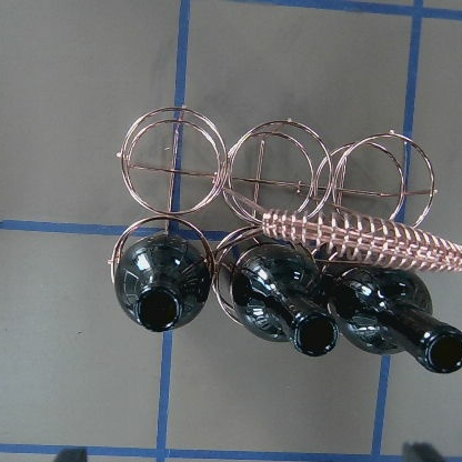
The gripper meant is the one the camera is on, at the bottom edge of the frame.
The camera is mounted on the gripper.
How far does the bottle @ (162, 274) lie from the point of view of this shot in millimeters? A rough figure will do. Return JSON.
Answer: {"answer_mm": 346}
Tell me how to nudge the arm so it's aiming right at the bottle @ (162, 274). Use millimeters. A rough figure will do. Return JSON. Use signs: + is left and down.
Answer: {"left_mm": 40, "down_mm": -36}
